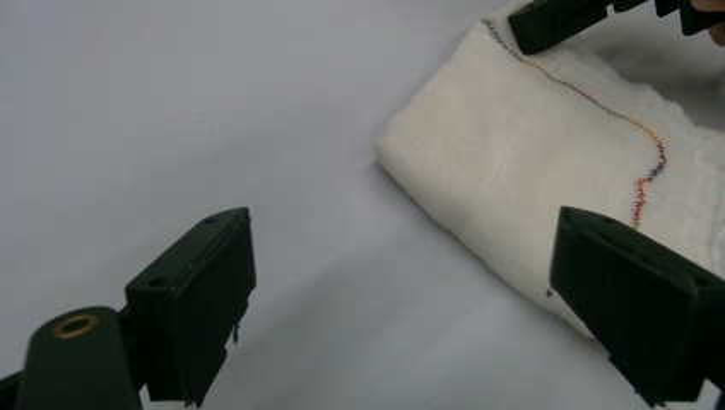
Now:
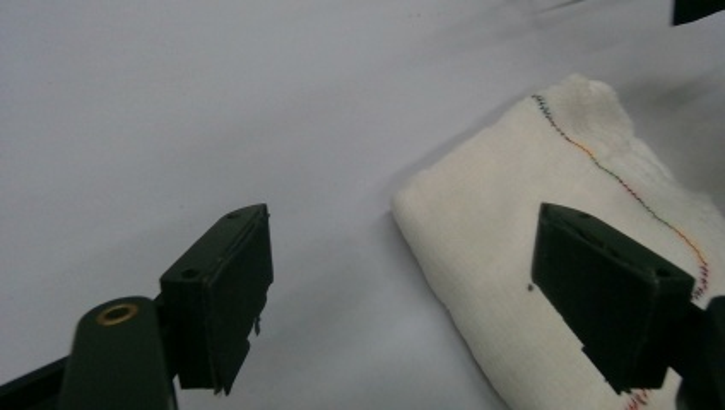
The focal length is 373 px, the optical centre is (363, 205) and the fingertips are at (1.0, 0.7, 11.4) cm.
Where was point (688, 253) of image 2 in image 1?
[645, 138]
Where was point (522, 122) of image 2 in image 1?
[476, 51]
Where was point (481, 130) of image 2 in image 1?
[440, 67]
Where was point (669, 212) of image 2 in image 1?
[622, 106]
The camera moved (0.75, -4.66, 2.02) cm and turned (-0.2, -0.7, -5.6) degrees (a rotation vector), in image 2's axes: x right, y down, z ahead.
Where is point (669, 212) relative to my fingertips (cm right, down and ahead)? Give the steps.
Same point in image 1: (622, 106)
Lens distortion: small
Corrected for the turn = (622, 106) rotated by (0.2, 0.7, 5.6) degrees = (638, 130)
Disparity in y = 130 − 212 = -82 px
Pixels from centre = 130 − 205 = -75 px
Depth = (focal length × move down − pixels from centre × move ahead) ÷ disparity = (373 × (-4.66) − (-75) × 2.02) ÷ (-82) = (-1738.18 − (-151.5)) ÷ (-82) = -1586.68 ÷ (-82) = 19.3 cm
Right of the camera ≈ 16.1 cm
Down from the camera ≈ 0.4 cm
Offset = (right, down, depth) − fingertips = (16.1, 0.4, 19.3) − (1.0, 0.7, 11.4) = (15.1, -0.3, 7.9) cm
Between the fingers? no
